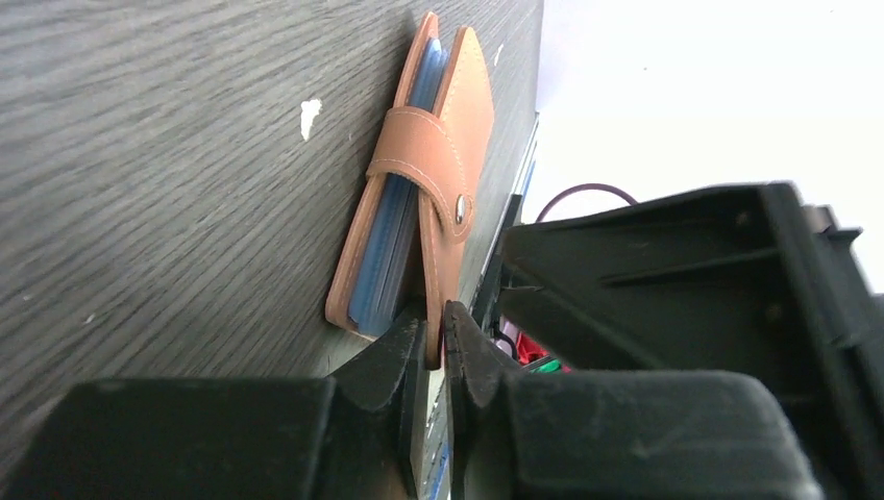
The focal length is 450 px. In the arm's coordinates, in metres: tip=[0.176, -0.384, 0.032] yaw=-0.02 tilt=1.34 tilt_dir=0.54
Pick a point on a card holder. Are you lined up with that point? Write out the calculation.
Card holder: at (431, 146)
Going straight down, the gripper lands at: (434, 306)
Error right in the image ≈ -0.007 m
Error up in the image ≈ 0.053 m
Image right, in the arm's axes = (cos(yaw), sin(yaw)) = (cos(-0.02), sin(-0.02)) = (1.000, -0.020)
Image up, in the arm's axes = (-sin(yaw), cos(yaw)) = (0.020, 1.000)
Move = error right × image right + error up × image up = -0.007 × (1.000, -0.020) + 0.053 × (0.020, 1.000) = (-0.006, 0.053) m
Goal = tip + move = (0.176, -0.384) + (-0.006, 0.053) = (0.170, -0.331) m
Length of the move = √((-0.006)² + 0.053²) = 0.053 m
Lined up (within 0.02 m)? 0.053 ≥ 0.02, so no
